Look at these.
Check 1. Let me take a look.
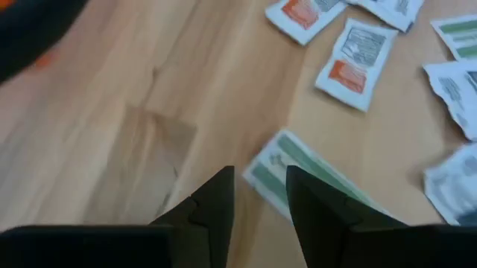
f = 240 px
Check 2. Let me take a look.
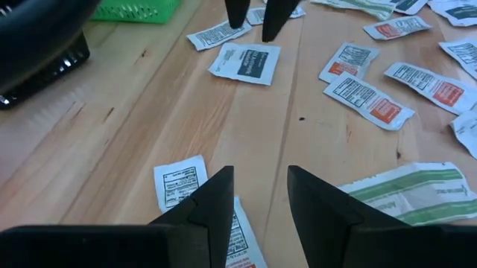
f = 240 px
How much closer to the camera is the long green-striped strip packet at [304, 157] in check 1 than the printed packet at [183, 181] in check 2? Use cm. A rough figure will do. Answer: 3 centimeters
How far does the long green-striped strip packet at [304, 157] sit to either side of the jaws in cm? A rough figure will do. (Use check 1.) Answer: 2 centimeters right
